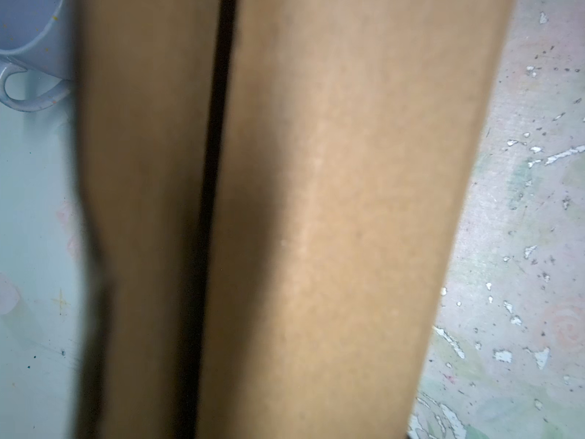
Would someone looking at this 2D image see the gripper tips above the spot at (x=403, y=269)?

No.

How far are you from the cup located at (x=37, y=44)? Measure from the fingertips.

The distance from the fingertips to the cup located at (x=37, y=44) is 0.265 meters.

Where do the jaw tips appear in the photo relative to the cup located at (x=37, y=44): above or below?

The jaw tips appear below the cup located at (x=37, y=44) in the photo.

